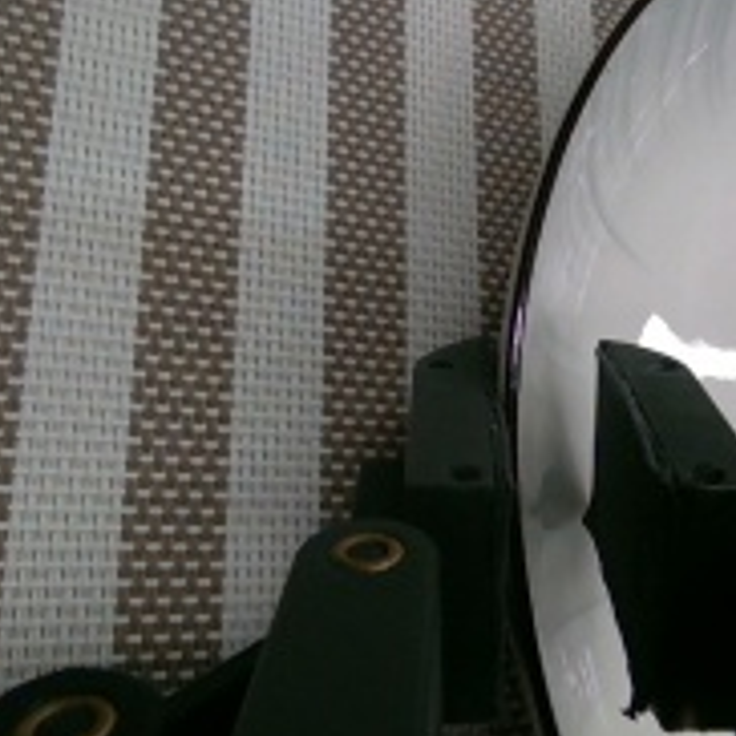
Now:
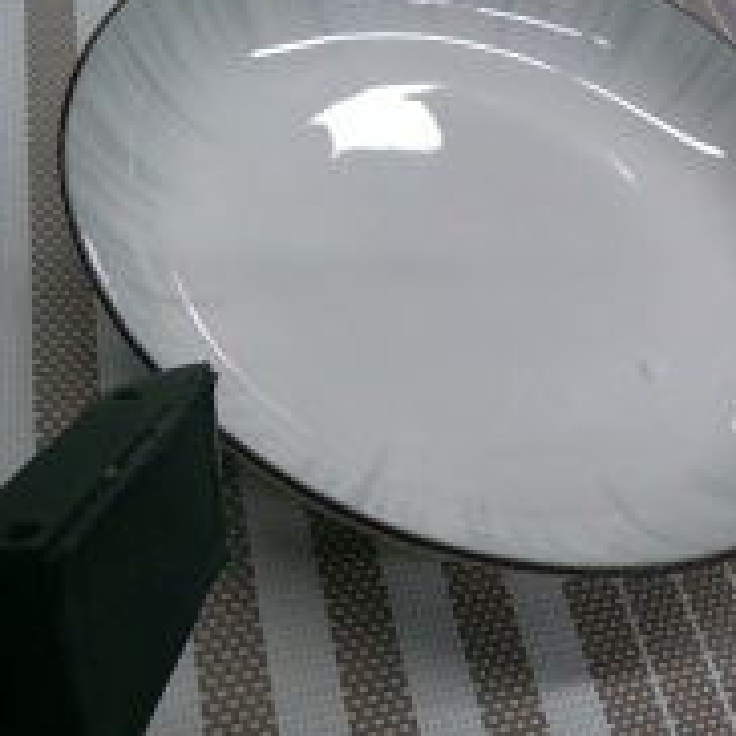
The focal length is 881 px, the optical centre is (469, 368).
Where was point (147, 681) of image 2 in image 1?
on the gripper
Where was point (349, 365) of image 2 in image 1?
hidden
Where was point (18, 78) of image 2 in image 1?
[316, 29]
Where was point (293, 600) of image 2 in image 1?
out of view
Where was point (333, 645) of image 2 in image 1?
out of view
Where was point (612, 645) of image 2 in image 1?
out of view
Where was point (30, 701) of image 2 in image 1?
on the gripper
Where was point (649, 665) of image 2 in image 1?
out of view
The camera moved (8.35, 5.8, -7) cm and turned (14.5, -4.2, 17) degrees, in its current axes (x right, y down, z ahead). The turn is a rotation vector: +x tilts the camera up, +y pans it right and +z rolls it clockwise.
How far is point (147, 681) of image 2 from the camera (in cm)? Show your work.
Same point in image 1: it moves with the camera, so can't triangulate
Depth ~ 7.7 cm
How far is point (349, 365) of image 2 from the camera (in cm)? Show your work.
Same point in image 1: hidden, so can't triangulate
Depth ~ 18.2 cm
